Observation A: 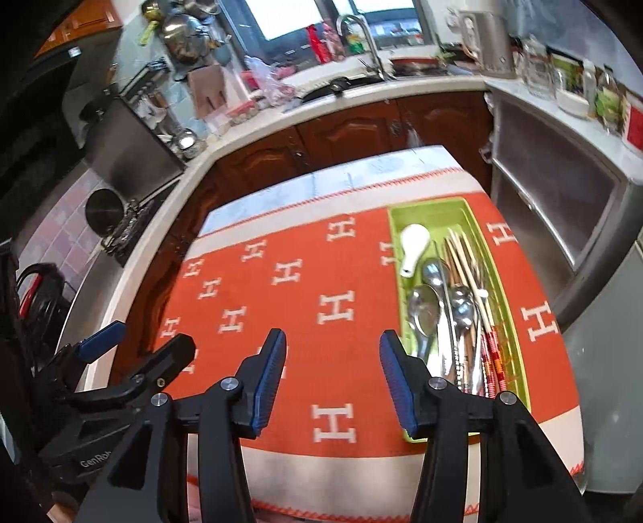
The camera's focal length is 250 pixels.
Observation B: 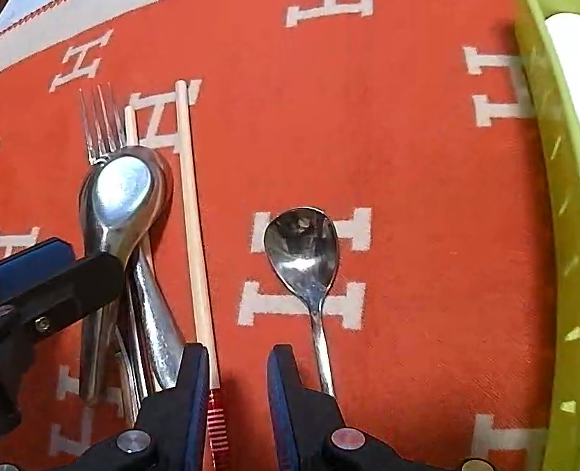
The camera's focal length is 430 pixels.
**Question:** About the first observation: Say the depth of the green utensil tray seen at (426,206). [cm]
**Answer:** 33.3 centimetres

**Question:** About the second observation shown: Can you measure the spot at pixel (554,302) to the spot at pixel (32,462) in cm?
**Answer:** 23.2 centimetres

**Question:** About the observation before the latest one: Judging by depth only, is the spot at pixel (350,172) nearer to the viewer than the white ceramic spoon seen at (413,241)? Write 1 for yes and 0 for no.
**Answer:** 0

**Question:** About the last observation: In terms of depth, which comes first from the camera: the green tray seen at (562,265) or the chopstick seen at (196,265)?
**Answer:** The green tray

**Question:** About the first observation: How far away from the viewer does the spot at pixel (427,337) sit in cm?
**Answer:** 25.8 centimetres

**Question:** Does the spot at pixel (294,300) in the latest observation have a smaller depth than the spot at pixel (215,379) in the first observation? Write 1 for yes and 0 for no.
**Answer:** 1

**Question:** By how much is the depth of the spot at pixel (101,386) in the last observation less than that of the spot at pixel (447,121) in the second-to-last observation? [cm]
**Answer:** 54.6 centimetres

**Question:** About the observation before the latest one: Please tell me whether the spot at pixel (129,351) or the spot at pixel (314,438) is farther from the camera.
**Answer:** The spot at pixel (129,351)

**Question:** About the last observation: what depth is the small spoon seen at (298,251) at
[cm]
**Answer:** 14.8 centimetres

